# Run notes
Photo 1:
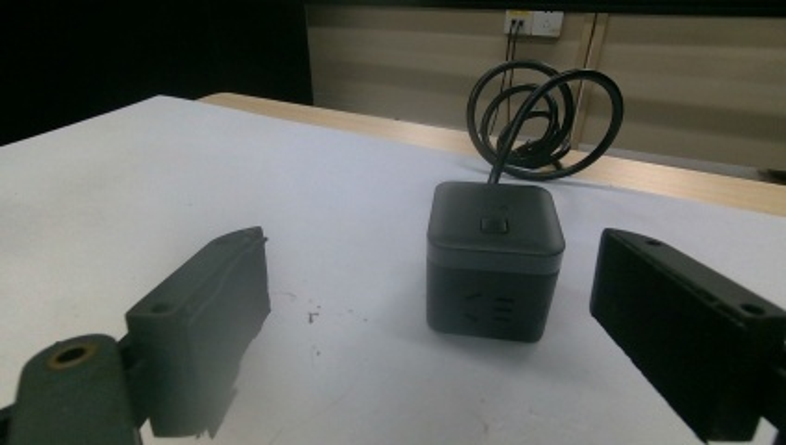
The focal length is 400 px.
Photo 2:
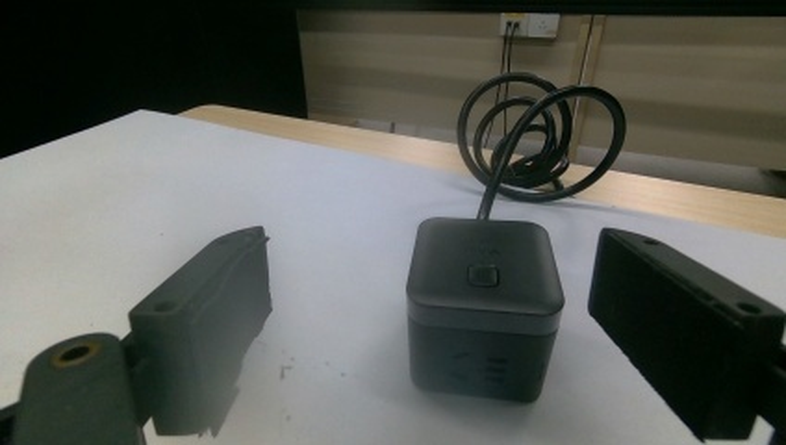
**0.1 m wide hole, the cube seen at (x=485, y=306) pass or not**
yes

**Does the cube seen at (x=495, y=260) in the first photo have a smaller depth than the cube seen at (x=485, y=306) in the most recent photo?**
no

